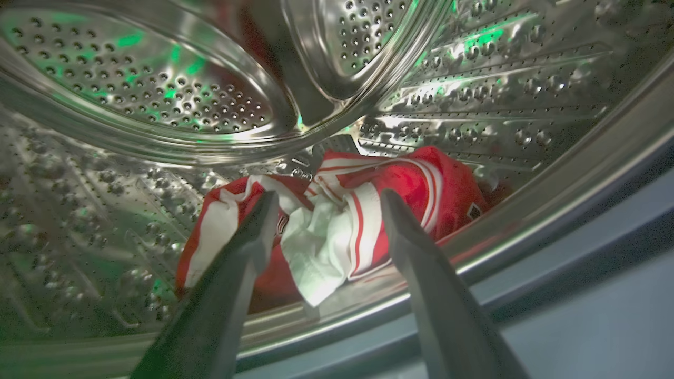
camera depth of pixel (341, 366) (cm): 15
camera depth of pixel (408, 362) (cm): 15
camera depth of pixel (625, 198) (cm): 11
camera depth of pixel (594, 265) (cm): 11
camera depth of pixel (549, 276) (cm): 13
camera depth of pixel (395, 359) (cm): 15
